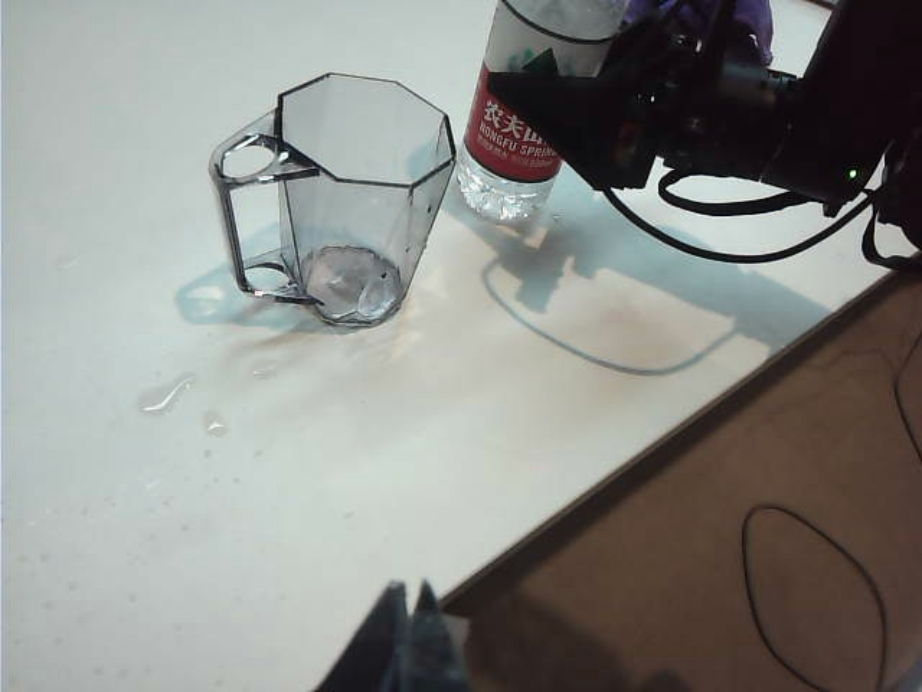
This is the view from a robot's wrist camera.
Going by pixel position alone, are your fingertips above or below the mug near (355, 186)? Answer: Below.
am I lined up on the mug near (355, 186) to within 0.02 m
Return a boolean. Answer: false
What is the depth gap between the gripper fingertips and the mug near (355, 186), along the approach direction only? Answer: About 211 mm.
